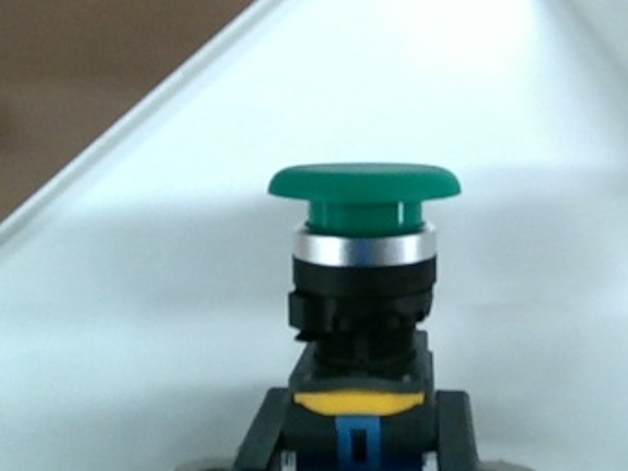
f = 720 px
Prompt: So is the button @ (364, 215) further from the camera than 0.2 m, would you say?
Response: no

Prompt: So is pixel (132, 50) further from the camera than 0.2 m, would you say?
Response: yes

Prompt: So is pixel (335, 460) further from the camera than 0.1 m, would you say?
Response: yes

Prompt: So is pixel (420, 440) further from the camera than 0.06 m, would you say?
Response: yes

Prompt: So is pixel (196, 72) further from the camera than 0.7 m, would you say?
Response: no

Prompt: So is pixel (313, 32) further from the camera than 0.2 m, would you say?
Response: yes

